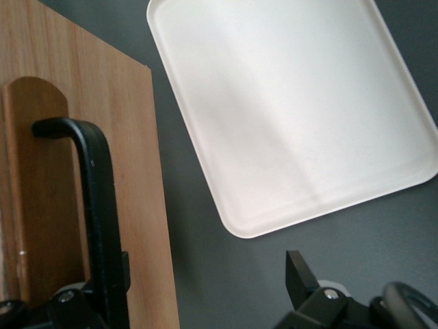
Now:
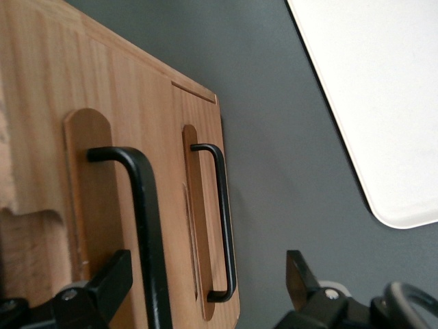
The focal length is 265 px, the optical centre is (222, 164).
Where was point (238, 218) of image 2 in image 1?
hidden
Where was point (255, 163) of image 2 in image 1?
hidden
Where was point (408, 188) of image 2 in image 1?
[255, 200]
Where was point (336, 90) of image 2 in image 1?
[193, 110]
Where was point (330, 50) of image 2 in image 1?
[187, 74]
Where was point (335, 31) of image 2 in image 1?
[190, 57]
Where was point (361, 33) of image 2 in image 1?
[210, 59]
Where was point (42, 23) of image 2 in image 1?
out of view
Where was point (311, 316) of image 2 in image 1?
on the gripper
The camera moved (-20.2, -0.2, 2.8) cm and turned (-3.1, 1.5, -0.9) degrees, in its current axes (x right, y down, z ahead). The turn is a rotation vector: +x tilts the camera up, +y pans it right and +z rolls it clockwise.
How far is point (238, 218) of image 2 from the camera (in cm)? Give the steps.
In image 1: hidden, so can't triangulate
Depth by eye: about 40.1 cm
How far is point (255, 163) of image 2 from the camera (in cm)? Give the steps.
In image 1: hidden, so can't triangulate
Depth by eye: about 38.8 cm
